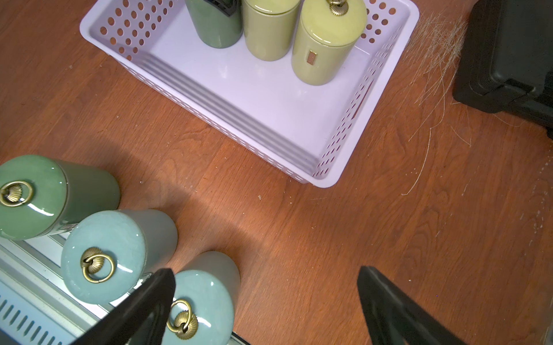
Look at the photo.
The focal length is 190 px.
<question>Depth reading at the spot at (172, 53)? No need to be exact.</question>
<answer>Around 12 inches</answer>
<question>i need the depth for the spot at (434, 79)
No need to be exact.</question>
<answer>Around 13 inches</answer>
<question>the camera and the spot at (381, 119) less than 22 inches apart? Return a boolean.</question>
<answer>True</answer>
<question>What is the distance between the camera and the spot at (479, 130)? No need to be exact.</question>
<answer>Around 12 inches</answer>
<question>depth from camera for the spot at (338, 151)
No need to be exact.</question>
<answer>Around 9 inches</answer>
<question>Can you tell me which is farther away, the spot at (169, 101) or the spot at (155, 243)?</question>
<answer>The spot at (169, 101)</answer>
